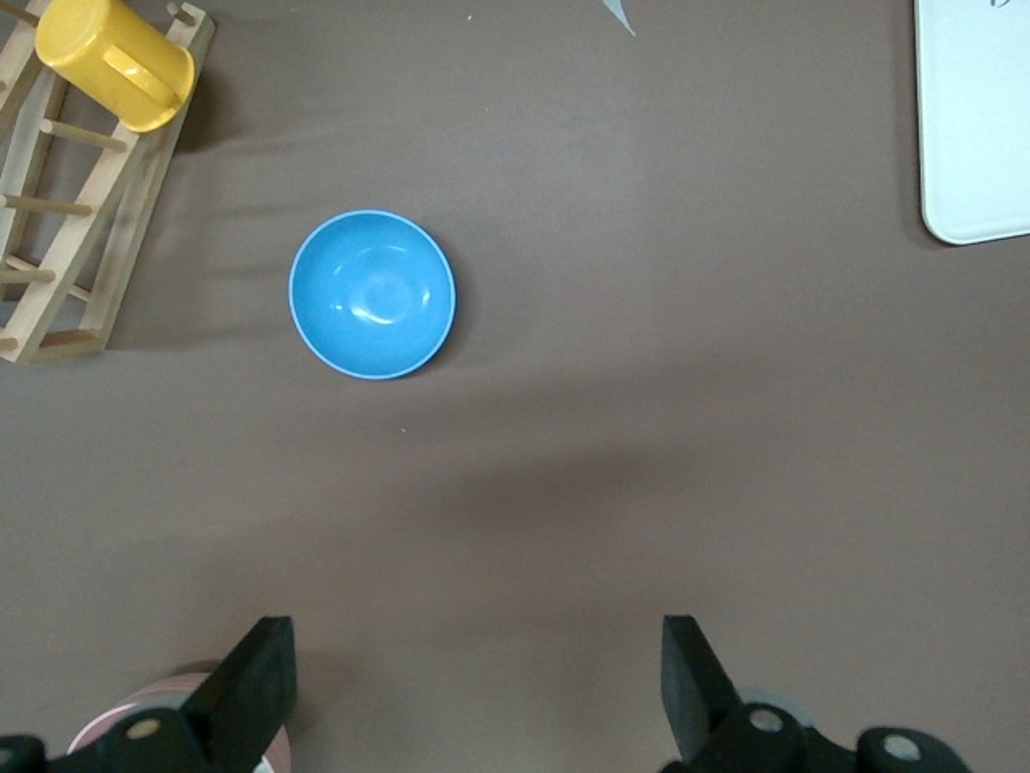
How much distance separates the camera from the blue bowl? 532 millimetres
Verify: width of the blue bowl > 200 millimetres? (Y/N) N
